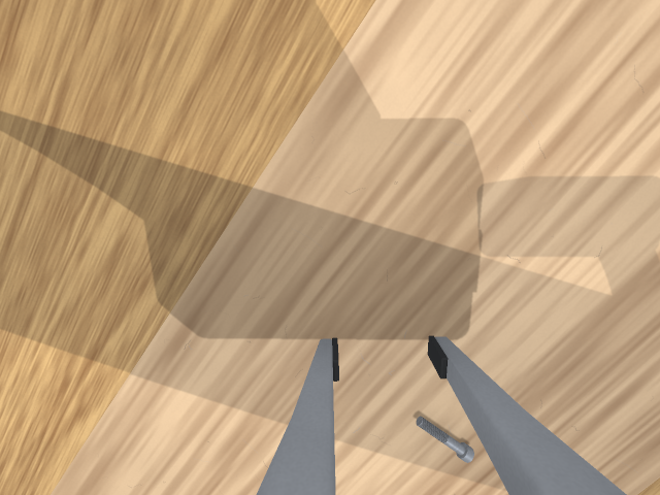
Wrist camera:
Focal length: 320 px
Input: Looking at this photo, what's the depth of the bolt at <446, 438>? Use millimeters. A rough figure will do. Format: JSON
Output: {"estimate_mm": 130}
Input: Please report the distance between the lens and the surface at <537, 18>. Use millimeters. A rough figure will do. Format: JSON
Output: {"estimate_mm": 97}
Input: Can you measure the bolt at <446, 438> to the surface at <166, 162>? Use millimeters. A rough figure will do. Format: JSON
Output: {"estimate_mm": 149}
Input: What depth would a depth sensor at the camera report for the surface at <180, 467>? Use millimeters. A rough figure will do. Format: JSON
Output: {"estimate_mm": 144}
